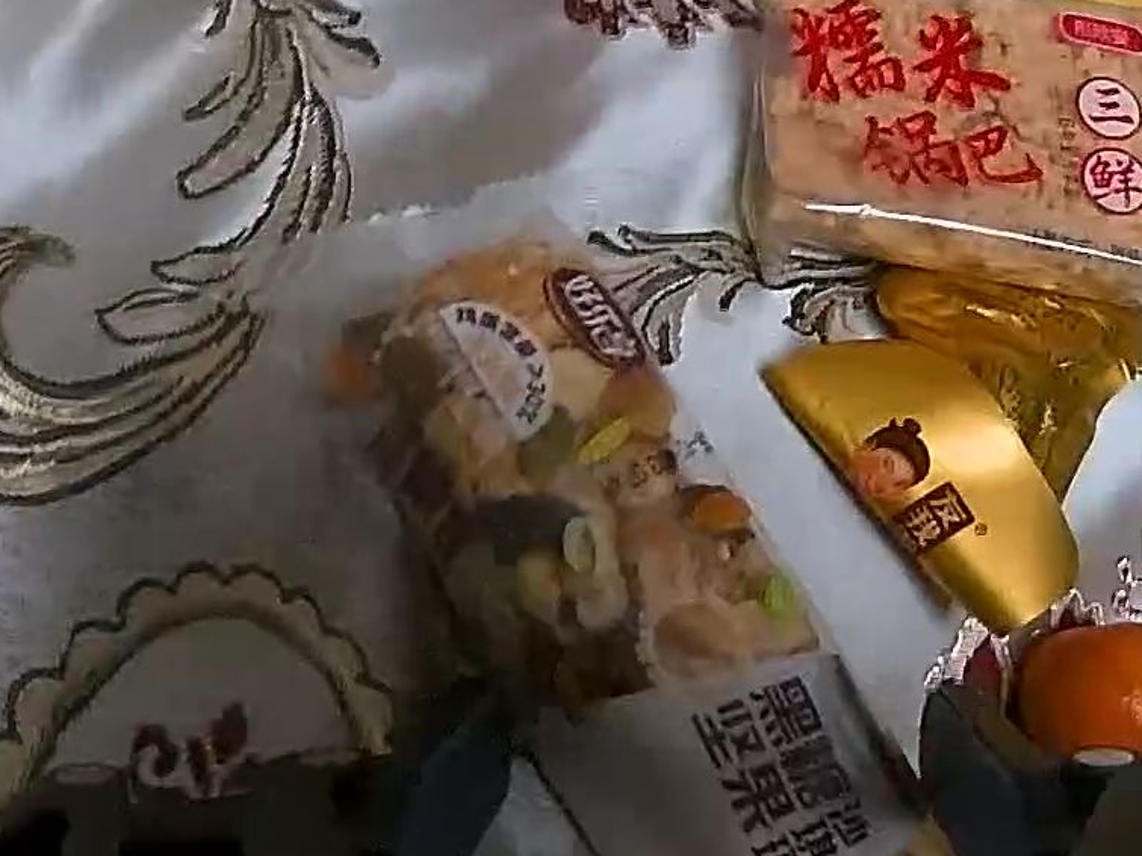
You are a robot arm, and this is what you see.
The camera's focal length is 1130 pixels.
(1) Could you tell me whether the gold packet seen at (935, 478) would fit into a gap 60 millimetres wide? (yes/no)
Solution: Yes
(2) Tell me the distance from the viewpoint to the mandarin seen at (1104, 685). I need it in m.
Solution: It's about 0.195 metres away.
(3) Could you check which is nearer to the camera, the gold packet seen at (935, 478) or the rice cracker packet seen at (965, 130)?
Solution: The gold packet, it seems.
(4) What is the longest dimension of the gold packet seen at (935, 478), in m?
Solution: close to 0.062 metres
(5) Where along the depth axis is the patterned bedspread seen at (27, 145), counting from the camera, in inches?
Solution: 6.1 inches, roughly.
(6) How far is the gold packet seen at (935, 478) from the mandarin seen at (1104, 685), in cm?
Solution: That's roughly 5.1 centimetres.
